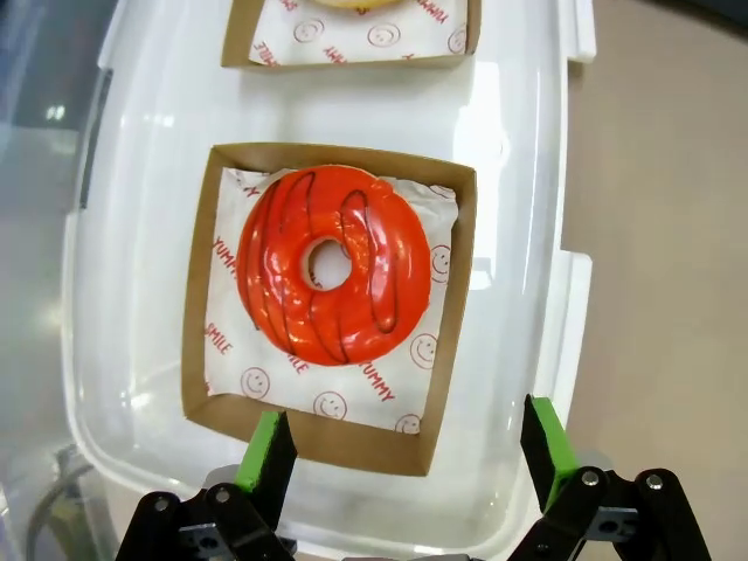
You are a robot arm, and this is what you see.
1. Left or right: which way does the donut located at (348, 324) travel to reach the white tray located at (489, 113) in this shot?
right
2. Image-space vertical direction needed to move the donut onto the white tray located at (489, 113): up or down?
up
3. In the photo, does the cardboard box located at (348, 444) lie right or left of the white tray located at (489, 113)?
left
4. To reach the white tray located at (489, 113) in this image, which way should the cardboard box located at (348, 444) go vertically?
up
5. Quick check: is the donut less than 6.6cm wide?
no
